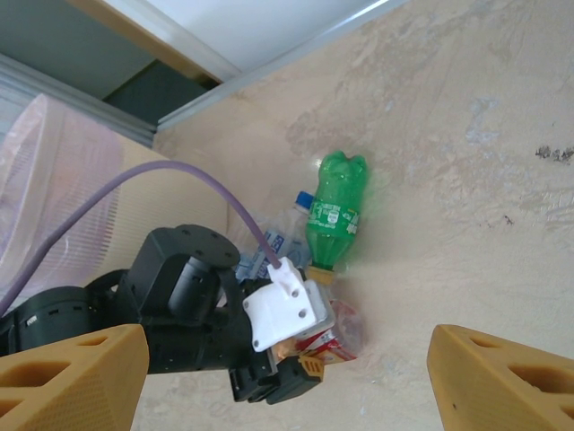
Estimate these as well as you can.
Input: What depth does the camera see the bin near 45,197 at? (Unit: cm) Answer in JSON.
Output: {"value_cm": 38.0}
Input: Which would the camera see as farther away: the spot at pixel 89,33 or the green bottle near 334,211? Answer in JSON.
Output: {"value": "spot at pixel 89,33"}
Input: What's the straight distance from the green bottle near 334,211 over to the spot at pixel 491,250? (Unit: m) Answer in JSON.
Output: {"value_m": 0.165}
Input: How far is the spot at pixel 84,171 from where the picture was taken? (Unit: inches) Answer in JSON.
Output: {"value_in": 16.6}
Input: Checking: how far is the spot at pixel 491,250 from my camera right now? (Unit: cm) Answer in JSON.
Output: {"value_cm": 34.4}
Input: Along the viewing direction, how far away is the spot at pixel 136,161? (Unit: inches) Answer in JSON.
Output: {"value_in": 19.4}
